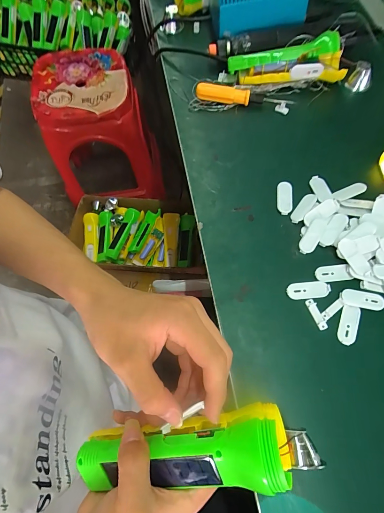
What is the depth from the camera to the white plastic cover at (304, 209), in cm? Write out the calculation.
Edge pixels: (314, 194), (292, 222)
Actual span across the view ≈ 4.7 cm
Span in the image = √((314 - 292)² + (222 - 194)²) = 36 px
Focal length ≈ 280 px
Distance = focal length · actual span / span in the image = 280 · 4.7 / 36 = 36.6 cm
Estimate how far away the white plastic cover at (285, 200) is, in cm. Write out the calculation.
Edge pixels: (284, 181), (284, 215)
Actual span across the view ≈ 4.6 cm
Span in the image = 215 - 181 = 34 px
Distance = focal length · actual span / span in the image = 280 · 4.6 / 34 = 37.9 cm
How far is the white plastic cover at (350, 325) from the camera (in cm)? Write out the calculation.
Edge pixels: (352, 306), (344, 345)
Actual span across the view ≈ 4.4 cm
Span in the image = √((352 - 344)² + (345 - 306)²) = 40 px
Distance = focal length · actual span / span in the image = 280 · 4.4 / 40 = 30.8 cm
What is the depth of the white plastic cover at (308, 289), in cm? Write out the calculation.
Edge pixels: (286, 293), (330, 288)
Actual span across the view ≈ 5.3 cm
Span in the image = √((330 - 286)² + (293 - 288)²) = 44 px
Distance = focal length · actual span / span in the image = 280 · 5.3 / 44 = 33.7 cm
